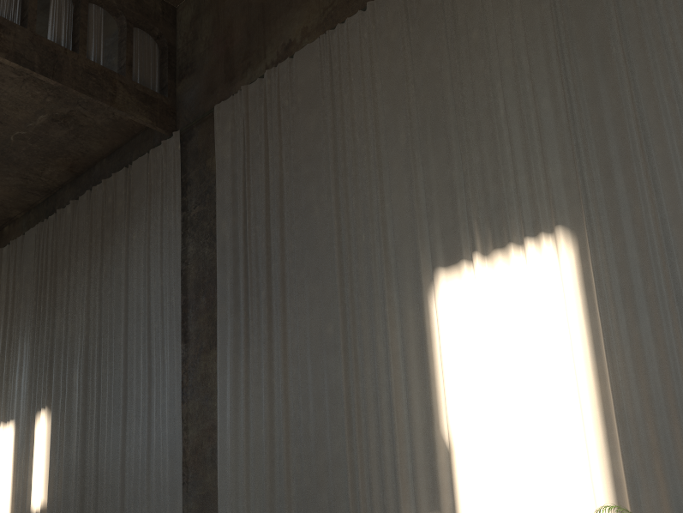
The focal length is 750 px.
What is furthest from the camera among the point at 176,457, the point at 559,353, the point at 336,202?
the point at 176,457

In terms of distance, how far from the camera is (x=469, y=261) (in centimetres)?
887

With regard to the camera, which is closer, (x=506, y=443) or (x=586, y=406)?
(x=586, y=406)

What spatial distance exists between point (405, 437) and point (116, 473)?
623cm

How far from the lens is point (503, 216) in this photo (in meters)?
8.67

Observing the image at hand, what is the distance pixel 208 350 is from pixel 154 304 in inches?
63.8

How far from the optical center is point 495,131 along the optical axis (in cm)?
904

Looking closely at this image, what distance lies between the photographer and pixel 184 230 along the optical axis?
13.3 m

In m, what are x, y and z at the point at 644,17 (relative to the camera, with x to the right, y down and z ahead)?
(3.16, -2.46, 8.13)

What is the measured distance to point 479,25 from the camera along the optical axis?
9683 millimetres

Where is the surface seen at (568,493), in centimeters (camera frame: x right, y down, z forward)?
(227, 236, 726)

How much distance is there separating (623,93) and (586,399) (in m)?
3.22

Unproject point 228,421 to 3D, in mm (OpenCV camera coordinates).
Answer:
(-1683, 2443, 11013)

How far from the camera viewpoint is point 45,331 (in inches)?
612

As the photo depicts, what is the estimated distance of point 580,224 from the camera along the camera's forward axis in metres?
8.03

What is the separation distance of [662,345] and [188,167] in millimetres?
9135

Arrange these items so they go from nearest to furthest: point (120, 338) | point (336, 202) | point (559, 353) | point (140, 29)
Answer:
point (559, 353) → point (336, 202) → point (120, 338) → point (140, 29)

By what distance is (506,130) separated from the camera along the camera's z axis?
904cm

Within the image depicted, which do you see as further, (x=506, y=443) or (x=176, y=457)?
(x=176, y=457)

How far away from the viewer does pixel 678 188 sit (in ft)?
24.2

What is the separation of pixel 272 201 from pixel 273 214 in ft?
0.76

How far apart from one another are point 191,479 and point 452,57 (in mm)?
7256

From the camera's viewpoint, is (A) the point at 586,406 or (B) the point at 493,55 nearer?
(A) the point at 586,406
